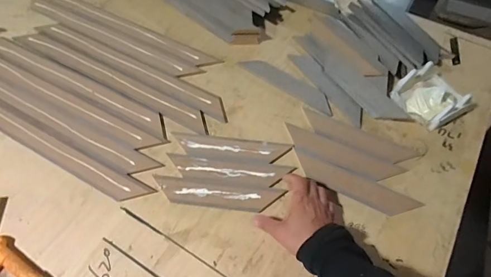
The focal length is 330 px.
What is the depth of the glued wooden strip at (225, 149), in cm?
59.8
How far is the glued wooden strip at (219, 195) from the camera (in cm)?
54.7
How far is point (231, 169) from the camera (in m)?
0.566
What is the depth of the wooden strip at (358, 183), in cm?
56.8
